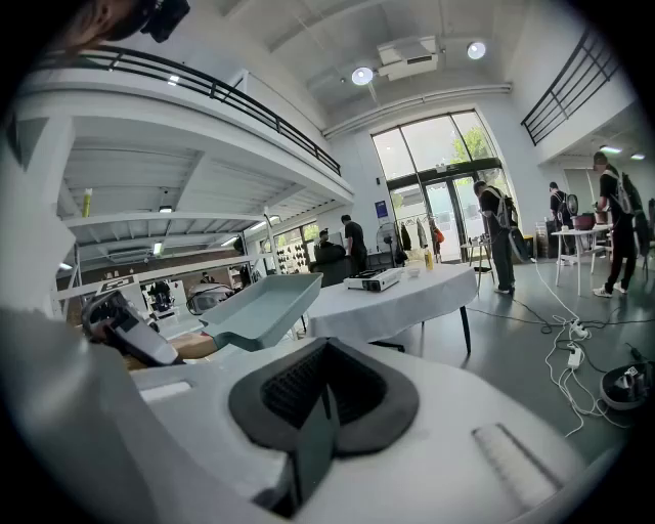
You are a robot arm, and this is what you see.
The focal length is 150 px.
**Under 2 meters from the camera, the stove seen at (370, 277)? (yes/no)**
Yes

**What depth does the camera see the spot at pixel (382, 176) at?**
3.70 meters

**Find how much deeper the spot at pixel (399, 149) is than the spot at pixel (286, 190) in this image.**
0.55 meters

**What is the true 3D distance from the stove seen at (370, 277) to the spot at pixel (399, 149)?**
4.50 meters

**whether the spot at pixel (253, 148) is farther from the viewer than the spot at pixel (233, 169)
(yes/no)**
No

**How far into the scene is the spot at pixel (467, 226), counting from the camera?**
3.06 meters

